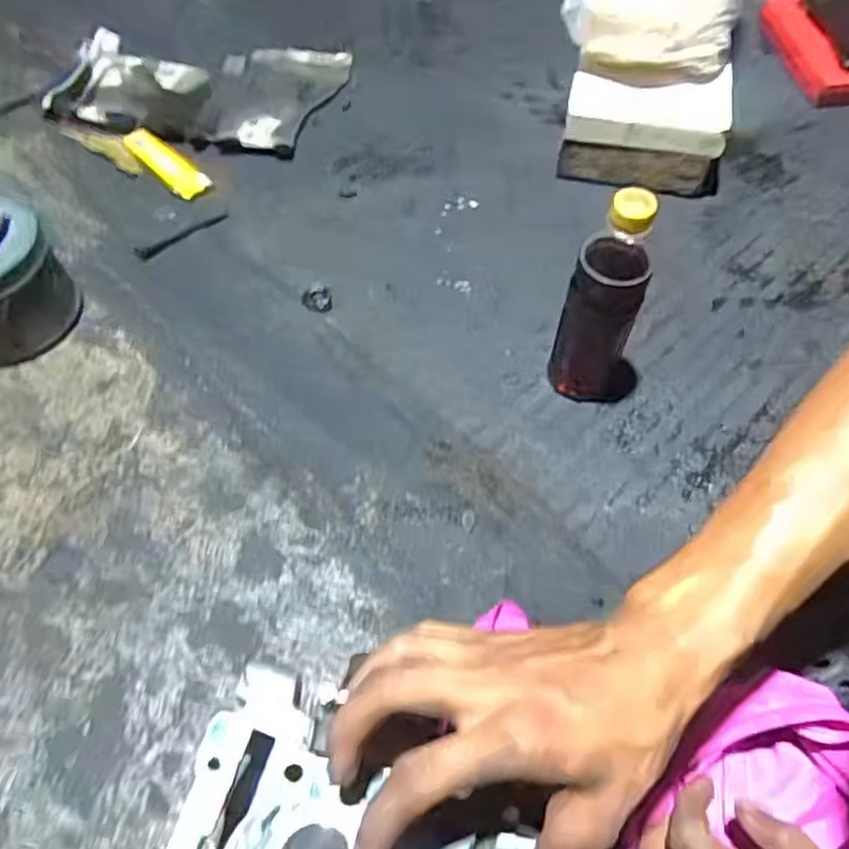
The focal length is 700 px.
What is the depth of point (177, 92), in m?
0.81
